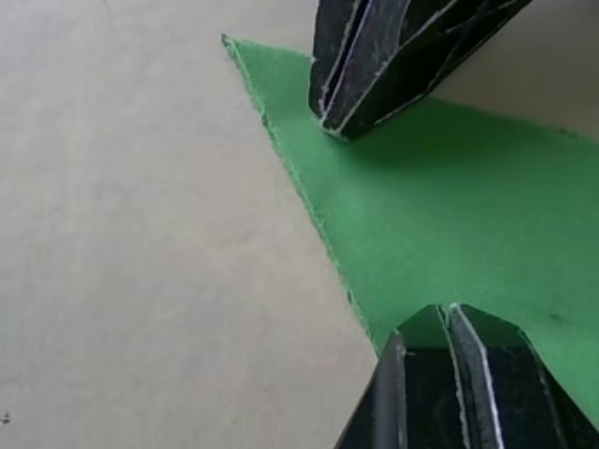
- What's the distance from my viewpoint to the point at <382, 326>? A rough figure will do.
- 0.10 m
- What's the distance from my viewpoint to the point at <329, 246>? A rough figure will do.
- 0.11 m
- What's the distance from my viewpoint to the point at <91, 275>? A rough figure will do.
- 0.11 m
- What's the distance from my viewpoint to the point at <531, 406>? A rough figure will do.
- 0.06 m
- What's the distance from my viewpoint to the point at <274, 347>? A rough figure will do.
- 0.10 m
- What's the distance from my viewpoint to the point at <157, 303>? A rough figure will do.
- 0.10 m
